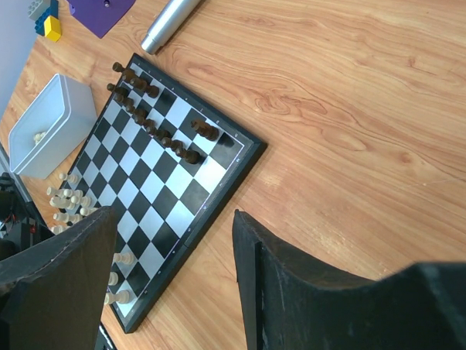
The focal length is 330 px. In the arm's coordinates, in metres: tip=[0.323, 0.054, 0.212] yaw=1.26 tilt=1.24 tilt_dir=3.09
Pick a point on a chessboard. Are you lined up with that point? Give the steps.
Chessboard: at (168, 194)
Going straight down, the gripper lands at: (311, 243)
Offset right in the picture ≈ -0.163 m
Offset up in the picture ≈ 0.065 m
Picture right, in the arm's axes = (cos(yaw), sin(yaw)) = (cos(1.26), sin(1.26)) = (0.306, 0.952)
Picture up, in the arm's axes = (-sin(yaw), cos(yaw)) = (-0.952, 0.306)
Move = offset right * picture right + offset up * picture up = -0.163 * (0.306, 0.952) + 0.065 * (-0.952, 0.306) = (-0.112, -0.135) m
Target = tip + move = (0.323, 0.054) + (-0.112, -0.135) = (0.211, -0.081) m
Distance to move = sqrt((-0.112)^2 + (-0.135)^2) = 0.175 m
Lined up (within 0.02 m)? 0.175 >= 0.02, so no
